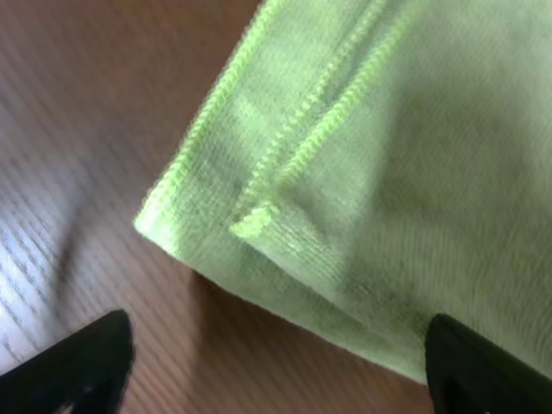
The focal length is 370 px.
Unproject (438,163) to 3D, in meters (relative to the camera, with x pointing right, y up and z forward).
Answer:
(0.058, 0.015, 0.133)

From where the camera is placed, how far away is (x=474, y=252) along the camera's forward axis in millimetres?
137

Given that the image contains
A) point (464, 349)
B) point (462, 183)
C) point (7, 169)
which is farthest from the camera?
point (462, 183)

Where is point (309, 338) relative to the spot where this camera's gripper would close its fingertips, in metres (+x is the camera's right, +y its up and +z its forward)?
(0.013, -0.014, 0.043)

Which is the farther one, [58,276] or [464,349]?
[58,276]

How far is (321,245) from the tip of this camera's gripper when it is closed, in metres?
0.04

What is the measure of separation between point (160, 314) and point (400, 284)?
83 mm

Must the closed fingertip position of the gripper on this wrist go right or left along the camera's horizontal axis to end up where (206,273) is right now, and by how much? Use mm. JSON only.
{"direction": "left", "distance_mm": 23}

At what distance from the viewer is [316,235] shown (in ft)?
0.40

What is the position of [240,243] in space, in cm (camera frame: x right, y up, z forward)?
(-1.1, -1.2, 12.2)

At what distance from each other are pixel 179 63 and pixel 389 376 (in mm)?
138

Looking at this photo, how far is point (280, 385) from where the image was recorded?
0.14 meters

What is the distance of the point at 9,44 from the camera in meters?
0.11

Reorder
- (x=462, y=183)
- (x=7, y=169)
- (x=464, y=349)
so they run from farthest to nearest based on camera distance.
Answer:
(x=462, y=183) > (x=7, y=169) > (x=464, y=349)

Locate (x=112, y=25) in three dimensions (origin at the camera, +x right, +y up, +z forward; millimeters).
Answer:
(-51, 57, 116)

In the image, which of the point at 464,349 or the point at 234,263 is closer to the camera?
the point at 464,349

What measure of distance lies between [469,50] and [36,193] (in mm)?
155

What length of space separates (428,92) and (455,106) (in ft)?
0.04

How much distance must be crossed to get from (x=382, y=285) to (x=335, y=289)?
0.055 ft

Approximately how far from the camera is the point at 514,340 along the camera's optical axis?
0.14 m

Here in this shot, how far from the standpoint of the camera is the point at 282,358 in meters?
0.14

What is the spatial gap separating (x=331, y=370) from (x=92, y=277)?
0.301ft

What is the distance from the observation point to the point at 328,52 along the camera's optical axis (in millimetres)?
123

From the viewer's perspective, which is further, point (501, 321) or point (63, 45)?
point (501, 321)

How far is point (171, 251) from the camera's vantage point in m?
0.12

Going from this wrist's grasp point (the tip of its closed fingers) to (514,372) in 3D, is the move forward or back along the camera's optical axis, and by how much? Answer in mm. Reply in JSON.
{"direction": "back", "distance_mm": 30}

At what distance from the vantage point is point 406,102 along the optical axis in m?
0.13
